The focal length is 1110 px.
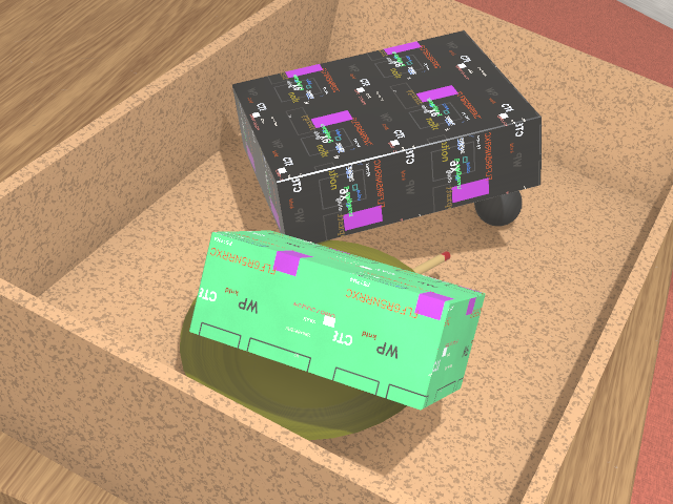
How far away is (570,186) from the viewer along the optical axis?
108.6 cm

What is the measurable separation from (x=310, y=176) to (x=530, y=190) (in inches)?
12.60

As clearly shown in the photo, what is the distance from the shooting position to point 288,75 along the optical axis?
943mm

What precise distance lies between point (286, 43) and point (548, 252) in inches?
12.42

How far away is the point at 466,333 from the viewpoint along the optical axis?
72.4 centimetres

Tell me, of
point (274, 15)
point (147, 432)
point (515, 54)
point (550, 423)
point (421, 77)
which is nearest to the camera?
point (147, 432)

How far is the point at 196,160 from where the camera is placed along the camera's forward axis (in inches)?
38.48

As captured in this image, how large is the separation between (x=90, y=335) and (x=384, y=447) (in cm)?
23.9

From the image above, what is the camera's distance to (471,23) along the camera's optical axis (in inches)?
42.47

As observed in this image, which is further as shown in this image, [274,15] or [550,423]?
[274,15]

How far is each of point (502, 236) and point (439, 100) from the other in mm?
171

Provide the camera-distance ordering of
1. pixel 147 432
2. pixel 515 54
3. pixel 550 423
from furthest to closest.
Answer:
1. pixel 515 54
2. pixel 550 423
3. pixel 147 432

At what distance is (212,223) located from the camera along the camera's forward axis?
0.931m

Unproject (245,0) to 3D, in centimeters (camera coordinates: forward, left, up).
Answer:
(126.1, 10.4, 28.7)

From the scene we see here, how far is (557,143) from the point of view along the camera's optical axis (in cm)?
110.2

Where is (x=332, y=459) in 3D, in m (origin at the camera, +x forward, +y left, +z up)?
(0.603, 0.002, -0.113)

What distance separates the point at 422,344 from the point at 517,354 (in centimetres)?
22.9

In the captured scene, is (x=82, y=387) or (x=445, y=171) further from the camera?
(x=445, y=171)

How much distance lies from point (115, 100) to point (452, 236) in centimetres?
34.6

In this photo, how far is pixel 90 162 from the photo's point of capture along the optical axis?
80.5cm

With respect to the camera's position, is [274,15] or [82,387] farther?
[274,15]

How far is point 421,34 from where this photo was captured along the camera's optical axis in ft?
3.639

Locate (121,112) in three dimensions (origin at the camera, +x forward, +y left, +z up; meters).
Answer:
(0.821, 0.159, 0.103)
